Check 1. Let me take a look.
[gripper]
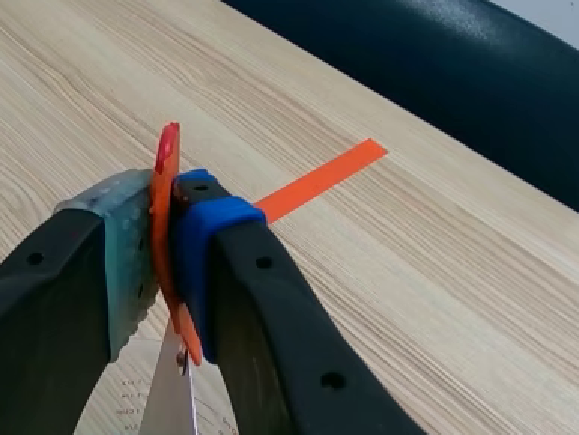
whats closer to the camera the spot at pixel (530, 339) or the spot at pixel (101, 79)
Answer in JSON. {"answer": "spot at pixel (530, 339)"}
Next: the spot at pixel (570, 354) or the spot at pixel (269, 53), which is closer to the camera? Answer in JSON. {"answer": "spot at pixel (570, 354)"}
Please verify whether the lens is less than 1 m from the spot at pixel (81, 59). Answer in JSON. {"answer": true}
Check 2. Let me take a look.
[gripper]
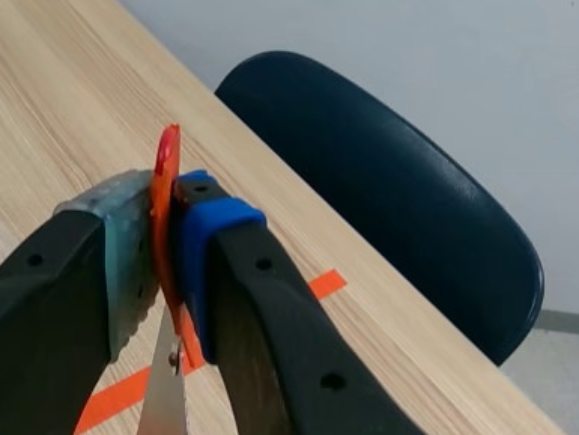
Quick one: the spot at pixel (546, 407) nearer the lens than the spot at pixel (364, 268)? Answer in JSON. {"answer": false}
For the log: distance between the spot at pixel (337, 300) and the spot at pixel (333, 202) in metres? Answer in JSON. {"answer_m": 0.159}
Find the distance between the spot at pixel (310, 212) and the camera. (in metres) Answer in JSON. {"answer_m": 0.624}
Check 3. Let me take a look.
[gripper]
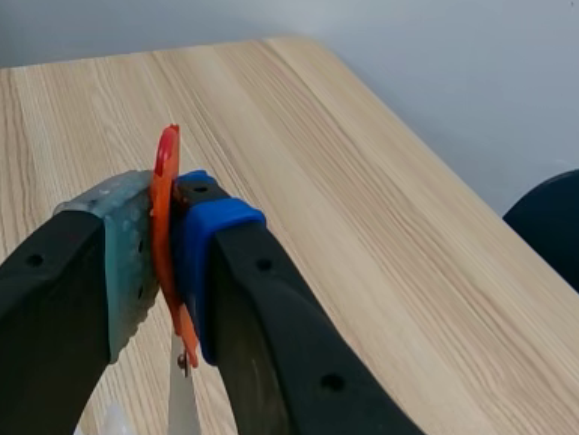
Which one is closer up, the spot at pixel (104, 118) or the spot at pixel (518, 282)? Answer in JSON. {"answer": "spot at pixel (518, 282)"}
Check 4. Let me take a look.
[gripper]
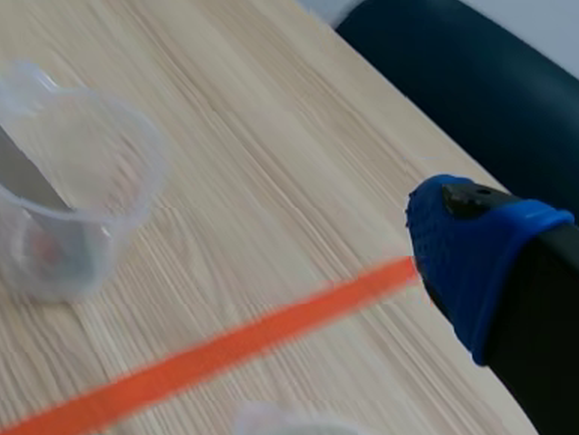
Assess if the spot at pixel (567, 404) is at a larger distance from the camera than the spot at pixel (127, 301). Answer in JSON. {"answer": false}
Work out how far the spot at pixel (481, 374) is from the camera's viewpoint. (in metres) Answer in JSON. {"answer_m": 0.394}
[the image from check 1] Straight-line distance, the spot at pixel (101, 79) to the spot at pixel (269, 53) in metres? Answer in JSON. {"answer_m": 0.163}
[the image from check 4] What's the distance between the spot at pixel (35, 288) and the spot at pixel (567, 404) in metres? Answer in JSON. {"answer_m": 0.280}
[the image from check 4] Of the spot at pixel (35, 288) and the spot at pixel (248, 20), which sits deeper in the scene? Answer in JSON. {"answer": "spot at pixel (248, 20)"}
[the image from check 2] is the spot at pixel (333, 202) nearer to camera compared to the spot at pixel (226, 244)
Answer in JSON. {"answer": false}
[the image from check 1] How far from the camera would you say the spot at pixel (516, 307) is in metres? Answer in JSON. {"answer_m": 0.376}
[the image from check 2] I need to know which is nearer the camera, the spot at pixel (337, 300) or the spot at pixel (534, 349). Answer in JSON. {"answer": "spot at pixel (337, 300)"}
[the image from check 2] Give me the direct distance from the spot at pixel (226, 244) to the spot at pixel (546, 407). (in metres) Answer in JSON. {"answer_m": 1.680}
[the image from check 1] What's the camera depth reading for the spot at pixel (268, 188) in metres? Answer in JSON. {"answer_m": 0.409}
